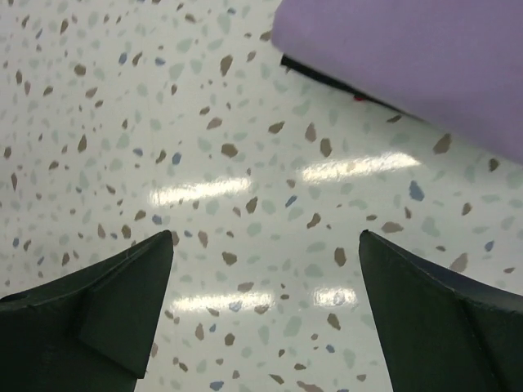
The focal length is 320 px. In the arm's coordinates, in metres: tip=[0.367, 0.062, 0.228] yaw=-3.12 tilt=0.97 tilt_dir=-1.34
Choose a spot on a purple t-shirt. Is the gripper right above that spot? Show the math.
Purple t-shirt: at (409, 57)
Where the gripper would land: (322, 229)
Gap right in the image ≈ 0.078 m
Gap up in the image ≈ 0.128 m
Image right, in the arm's axes = (cos(yaw), sin(yaw)) = (cos(-3.12), sin(-3.12)) = (-1.000, -0.022)
Image up, in the arm's axes = (-sin(yaw), cos(yaw)) = (0.022, -1.000)
Move = gap right · image right + gap up · image up = 0.078 · (-1.000, -0.022) + 0.128 · (0.022, -1.000) = (-0.075, -0.130) m
New position = tip + move = (0.367, 0.062) + (-0.075, -0.130) = (0.292, -0.068) m
Length of the move = √((-0.075)² + (-0.130)²) = 0.150 m
Lined up (within 0.02 m)? 0.150 ≥ 0.02, so no
